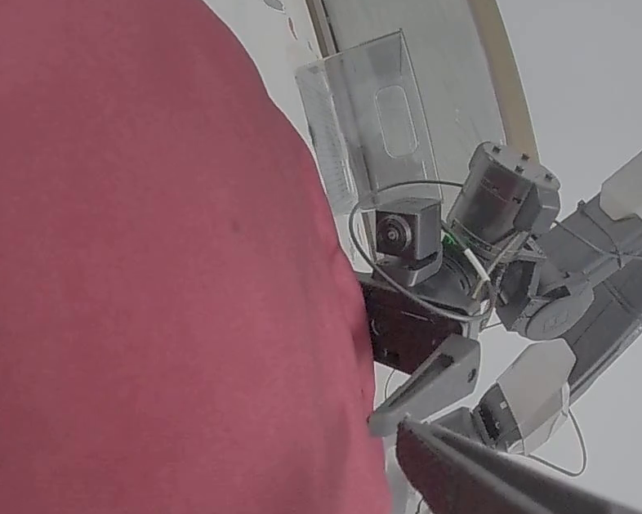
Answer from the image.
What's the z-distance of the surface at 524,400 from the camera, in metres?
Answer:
About 0.433 metres.
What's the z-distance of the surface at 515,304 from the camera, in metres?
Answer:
About 0.318 metres.
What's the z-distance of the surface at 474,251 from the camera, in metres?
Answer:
About 0.280 metres.
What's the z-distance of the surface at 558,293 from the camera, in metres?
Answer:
About 0.310 metres.
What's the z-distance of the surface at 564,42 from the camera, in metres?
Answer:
About 0.936 metres.
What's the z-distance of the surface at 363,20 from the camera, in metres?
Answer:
About 0.875 metres.
